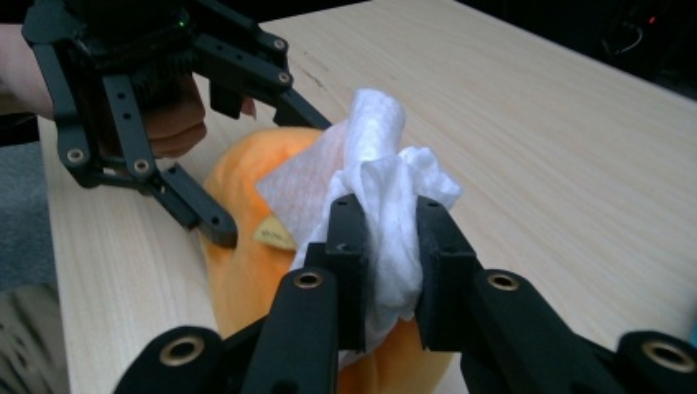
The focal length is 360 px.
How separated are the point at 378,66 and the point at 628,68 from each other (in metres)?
1.64

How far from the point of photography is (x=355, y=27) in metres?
0.51

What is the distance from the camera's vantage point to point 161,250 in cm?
23.6

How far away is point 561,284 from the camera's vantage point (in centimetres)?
22.8

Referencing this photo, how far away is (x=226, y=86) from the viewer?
0.599 feet

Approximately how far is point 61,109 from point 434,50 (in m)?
0.42

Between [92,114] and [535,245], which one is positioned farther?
[535,245]

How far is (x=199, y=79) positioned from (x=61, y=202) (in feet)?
0.65

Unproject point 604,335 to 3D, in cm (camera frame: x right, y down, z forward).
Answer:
(14.8, 8.1, 20.5)

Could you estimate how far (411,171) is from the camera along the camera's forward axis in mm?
101

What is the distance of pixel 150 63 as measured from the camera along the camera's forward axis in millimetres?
165

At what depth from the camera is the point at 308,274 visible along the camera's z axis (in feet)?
0.23

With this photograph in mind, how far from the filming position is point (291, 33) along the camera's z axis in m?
0.49

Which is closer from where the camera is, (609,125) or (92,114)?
(92,114)

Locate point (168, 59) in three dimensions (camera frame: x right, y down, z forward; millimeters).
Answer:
(-86, -65, 169)

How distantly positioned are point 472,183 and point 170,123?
22.3cm

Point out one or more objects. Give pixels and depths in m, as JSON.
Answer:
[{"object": "crumpled white wipe", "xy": [382, 164], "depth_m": 0.094}]

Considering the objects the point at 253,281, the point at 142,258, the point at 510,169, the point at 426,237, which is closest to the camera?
the point at 426,237
